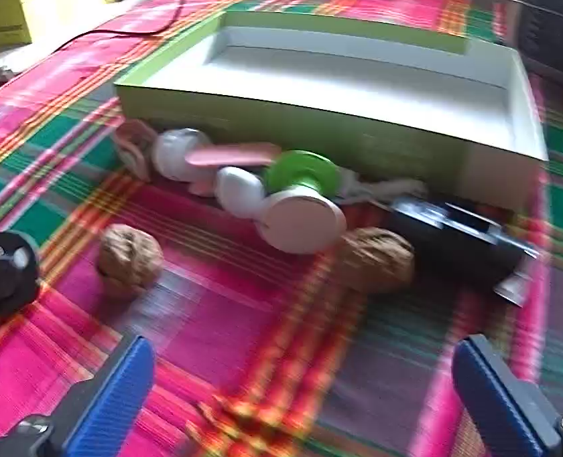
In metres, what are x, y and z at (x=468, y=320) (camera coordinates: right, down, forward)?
(0.074, 0.037, 0.150)

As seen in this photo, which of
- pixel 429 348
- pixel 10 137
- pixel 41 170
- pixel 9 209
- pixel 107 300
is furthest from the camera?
pixel 10 137

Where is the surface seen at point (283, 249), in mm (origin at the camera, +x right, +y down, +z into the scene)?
(1, 9, 176)

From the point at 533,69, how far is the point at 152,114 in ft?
1.008

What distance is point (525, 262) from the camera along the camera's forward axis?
14.2 centimetres

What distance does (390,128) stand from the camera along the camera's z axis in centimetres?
18.3

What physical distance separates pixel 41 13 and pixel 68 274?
472 mm

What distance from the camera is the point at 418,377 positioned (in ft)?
0.447

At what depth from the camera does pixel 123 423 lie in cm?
9.1

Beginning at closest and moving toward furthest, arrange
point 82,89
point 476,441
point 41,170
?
point 476,441 → point 41,170 → point 82,89

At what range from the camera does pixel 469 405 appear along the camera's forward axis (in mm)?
95

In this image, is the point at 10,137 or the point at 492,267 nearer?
the point at 492,267

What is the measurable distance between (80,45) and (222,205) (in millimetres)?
352

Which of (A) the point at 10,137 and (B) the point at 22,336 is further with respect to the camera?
(A) the point at 10,137

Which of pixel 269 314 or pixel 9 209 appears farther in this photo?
pixel 9 209

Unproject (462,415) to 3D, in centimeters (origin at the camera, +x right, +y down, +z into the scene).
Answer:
(6.3, 6.6, 12.4)

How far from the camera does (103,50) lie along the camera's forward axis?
0.373 m

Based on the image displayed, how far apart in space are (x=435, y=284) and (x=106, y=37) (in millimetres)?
428

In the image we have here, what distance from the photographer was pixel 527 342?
139 mm

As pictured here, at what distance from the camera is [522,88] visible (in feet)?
0.687

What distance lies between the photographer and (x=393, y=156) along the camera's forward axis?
194 mm

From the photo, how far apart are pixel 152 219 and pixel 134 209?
0.57 inches
